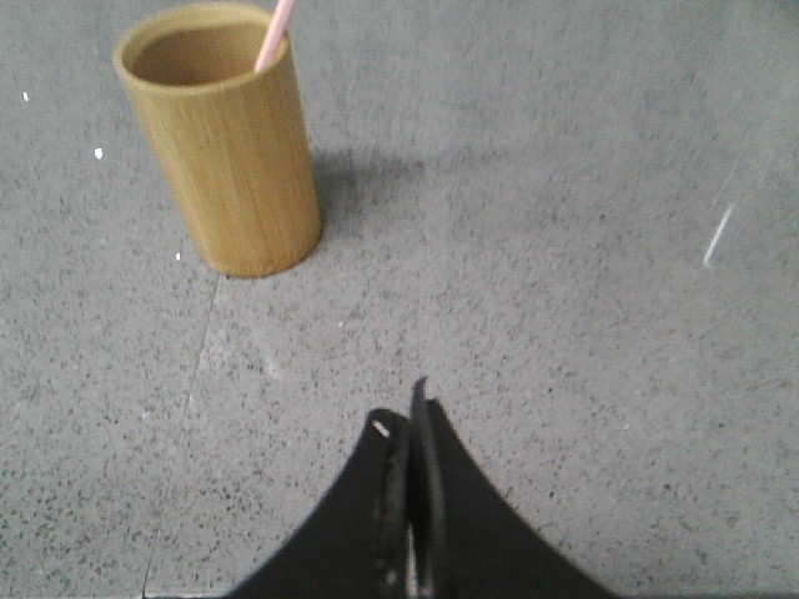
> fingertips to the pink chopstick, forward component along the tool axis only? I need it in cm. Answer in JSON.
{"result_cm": 21.4}
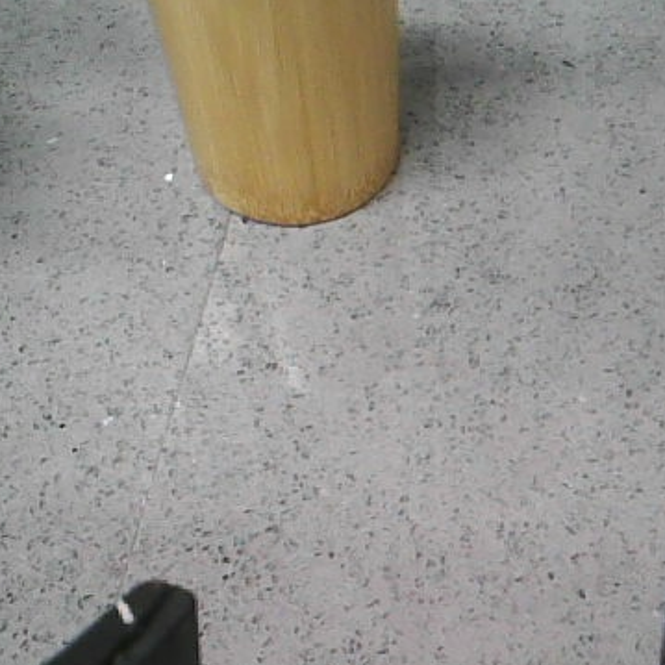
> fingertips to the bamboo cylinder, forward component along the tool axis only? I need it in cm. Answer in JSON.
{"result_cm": 19.6}
